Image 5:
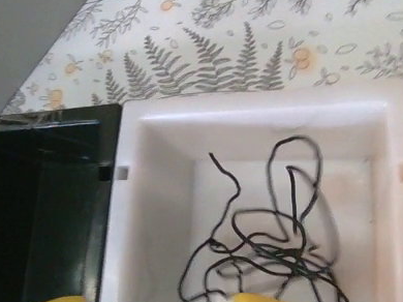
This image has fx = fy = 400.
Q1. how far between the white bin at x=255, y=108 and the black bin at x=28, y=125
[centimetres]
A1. 12.0 centimeters

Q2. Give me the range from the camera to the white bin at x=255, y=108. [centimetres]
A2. 17.0 centimeters

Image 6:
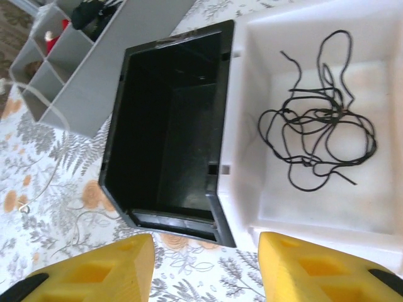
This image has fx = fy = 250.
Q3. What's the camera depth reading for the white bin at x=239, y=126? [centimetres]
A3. 17.5 centimeters

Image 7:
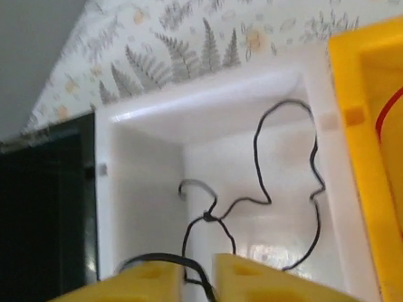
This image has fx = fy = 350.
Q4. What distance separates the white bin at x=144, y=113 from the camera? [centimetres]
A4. 17.9 centimeters

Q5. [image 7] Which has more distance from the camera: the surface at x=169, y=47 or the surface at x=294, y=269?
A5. the surface at x=169, y=47

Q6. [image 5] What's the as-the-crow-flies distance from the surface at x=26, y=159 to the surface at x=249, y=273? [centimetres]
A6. 16.6 centimeters

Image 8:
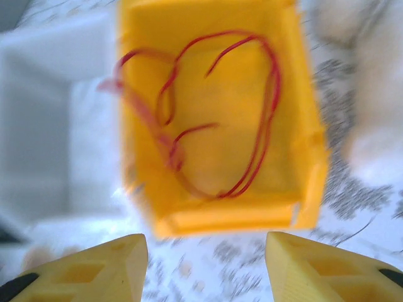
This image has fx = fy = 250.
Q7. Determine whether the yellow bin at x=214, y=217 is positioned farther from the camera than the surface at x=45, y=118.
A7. nope

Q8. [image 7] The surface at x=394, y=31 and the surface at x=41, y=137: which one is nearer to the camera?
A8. the surface at x=394, y=31

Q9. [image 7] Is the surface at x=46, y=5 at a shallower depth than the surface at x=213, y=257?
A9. nope

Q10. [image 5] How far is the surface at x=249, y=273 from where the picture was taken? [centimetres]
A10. 22.6 centimeters

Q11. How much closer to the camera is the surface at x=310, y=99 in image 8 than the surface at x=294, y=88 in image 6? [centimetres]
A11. 9.4 centimeters

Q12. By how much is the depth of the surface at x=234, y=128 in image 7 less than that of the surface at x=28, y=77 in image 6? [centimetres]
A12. 15.5 centimeters

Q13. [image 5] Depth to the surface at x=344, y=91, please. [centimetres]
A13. 16.0 centimeters

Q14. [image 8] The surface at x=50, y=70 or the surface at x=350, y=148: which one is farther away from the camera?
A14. the surface at x=50, y=70

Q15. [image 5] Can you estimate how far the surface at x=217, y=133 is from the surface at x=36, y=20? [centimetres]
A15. 19.0 centimeters

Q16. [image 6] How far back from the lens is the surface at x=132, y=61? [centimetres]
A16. 24.6 centimeters

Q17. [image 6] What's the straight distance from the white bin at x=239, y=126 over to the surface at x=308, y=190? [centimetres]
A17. 7.9 centimeters

